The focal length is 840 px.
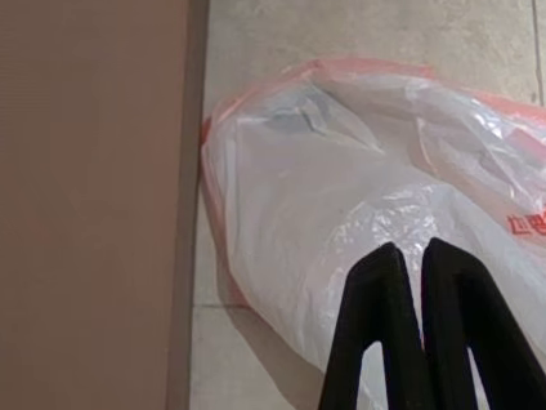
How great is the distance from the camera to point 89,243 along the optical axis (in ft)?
1.492

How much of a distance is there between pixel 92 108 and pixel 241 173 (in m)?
0.218

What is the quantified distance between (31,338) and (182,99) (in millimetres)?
344

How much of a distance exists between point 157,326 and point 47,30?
22.9cm

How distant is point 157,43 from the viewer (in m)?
0.626

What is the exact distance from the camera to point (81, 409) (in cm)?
42.5

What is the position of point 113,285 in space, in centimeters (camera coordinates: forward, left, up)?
(48.9, 9.1, -4.7)

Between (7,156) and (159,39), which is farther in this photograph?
(159,39)

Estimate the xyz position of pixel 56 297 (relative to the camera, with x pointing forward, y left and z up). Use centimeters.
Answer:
(40.5, 10.2, -4.4)

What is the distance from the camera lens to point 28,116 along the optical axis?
15.28 inches

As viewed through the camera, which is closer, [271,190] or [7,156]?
[7,156]

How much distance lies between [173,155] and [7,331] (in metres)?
0.313

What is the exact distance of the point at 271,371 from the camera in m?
0.652

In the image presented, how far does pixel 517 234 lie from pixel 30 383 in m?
0.399

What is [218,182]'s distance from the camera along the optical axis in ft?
2.221

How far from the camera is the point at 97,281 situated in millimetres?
465

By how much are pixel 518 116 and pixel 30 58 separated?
16.30 inches

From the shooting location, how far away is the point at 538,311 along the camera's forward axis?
0.535 metres

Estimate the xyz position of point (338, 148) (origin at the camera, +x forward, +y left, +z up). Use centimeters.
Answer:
(68.7, -5.2, 4.3)

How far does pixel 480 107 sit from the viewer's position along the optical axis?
673 mm
